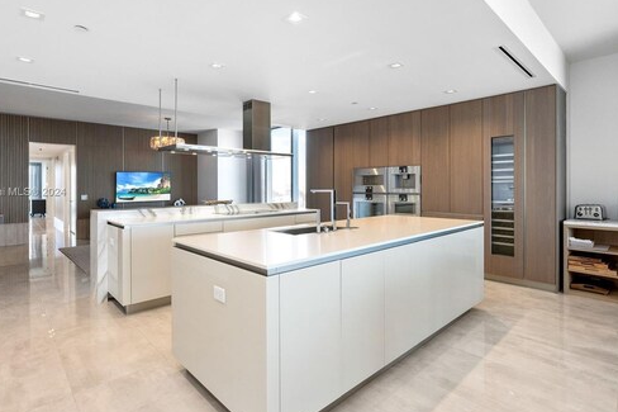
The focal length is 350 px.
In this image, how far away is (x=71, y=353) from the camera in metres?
2.61

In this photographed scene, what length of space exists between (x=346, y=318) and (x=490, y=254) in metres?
3.43

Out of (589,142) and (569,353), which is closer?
(569,353)

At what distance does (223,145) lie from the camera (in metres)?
8.73

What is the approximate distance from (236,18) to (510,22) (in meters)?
1.96

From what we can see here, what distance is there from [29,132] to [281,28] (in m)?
7.49

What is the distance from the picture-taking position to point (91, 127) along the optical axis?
808 centimetres

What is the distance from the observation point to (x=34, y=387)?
2184 mm

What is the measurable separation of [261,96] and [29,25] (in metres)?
2.49

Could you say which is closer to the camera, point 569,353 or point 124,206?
point 569,353

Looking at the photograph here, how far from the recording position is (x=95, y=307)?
3.58 m

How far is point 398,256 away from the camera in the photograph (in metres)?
2.38

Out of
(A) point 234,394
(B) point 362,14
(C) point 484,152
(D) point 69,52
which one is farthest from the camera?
(C) point 484,152

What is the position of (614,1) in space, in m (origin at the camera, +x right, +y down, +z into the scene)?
(2.60, -1.74, 2.91)

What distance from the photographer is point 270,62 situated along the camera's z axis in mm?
3186

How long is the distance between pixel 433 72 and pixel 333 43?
130cm

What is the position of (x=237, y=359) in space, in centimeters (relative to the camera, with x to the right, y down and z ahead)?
(-36, 76, 179)

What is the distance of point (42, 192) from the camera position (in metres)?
13.2

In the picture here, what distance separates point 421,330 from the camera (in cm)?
262

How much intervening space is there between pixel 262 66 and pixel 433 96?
93.6 inches

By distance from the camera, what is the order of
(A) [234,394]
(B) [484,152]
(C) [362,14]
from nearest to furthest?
1. (A) [234,394]
2. (C) [362,14]
3. (B) [484,152]

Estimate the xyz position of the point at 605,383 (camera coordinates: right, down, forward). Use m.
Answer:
(1.86, 1.11, 2.24)

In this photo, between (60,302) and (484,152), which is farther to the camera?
(484,152)
